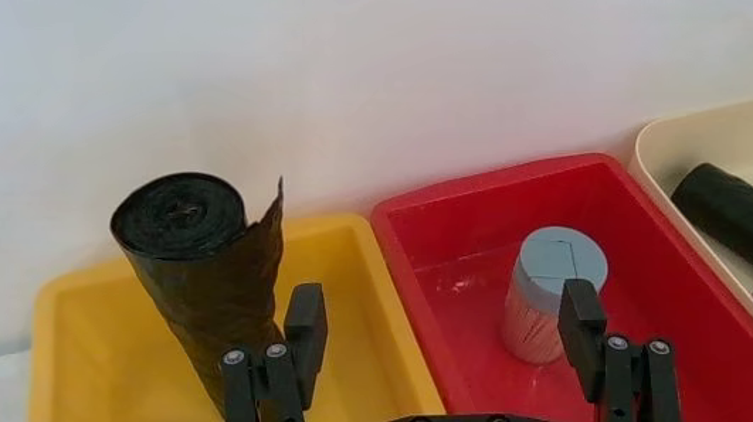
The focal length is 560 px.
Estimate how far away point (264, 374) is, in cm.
14.5
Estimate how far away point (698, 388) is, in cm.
36.1
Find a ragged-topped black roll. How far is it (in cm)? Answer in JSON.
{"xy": [202, 269], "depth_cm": 20.2}
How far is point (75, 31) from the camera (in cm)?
22.8
